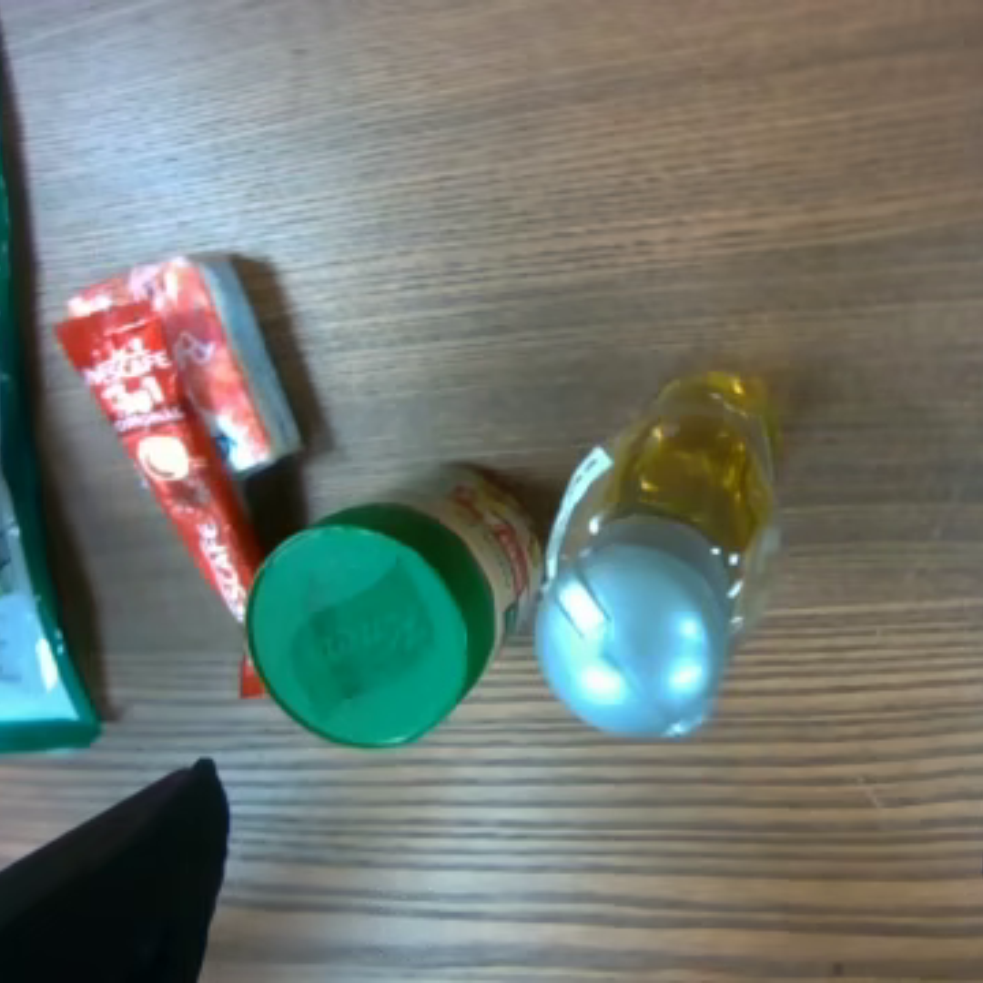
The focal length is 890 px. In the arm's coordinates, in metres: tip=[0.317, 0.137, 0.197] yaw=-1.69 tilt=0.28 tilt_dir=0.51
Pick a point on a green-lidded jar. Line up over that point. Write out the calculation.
Green-lidded jar: at (391, 596)
Where the gripper would land: (651, 662)
Error right in the picture ≈ -0.080 m
Error up in the picture ≈ -0.023 m (measured in the arm's xy plane; from this camera angle, the point appears above the landing spot)
Picture right, in the arm's axes = (cos(yaw), sin(yaw)) = (cos(-1.69), sin(-1.69)) = (-0.119, -0.993)
Picture up, in the arm's axes = (-sin(yaw), cos(yaw)) = (0.993, -0.119)
Move = error right · picture right + error up · picture up = -0.080 · (-0.119, -0.993) + (-0.023) · (0.993, -0.119) = (-0.013, 0.082) m
New position = tip + move = (0.317, 0.137) + (-0.013, 0.082) = (0.304, 0.219) m
Distance to move = √((-0.013)² + 0.082²) = 0.083 m
Lined up before the move (within 0.02 m)? 0.083 ≥ 0.02, so no
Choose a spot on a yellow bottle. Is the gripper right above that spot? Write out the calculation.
Yellow bottle: at (664, 533)
Where the gripper would land: (651, 662)
Error right in the picture ≈ 0.000 m
Error up in the picture ≈ 0.017 m
Picture right, in the arm's axes = (cos(yaw), sin(yaw)) = (cos(-1.69), sin(-1.69)) = (-0.119, -0.993)
Picture up, in the arm's axes = (-sin(yaw), cos(yaw)) = (0.993, -0.119)
Move = error right · picture right + error up · picture up = 0.000 · (-0.119, -0.993) + 0.017 · (0.993, -0.119) = (0.017, -0.002) m
New position = tip + move = (0.317, 0.137) + (0.017, -0.002) = (0.334, 0.135) m
Distance to move = √(0.017² + (-0.002)²) = 0.017 m
Lined up (within 0.02 m)? 0.017 < 0.02, so yes
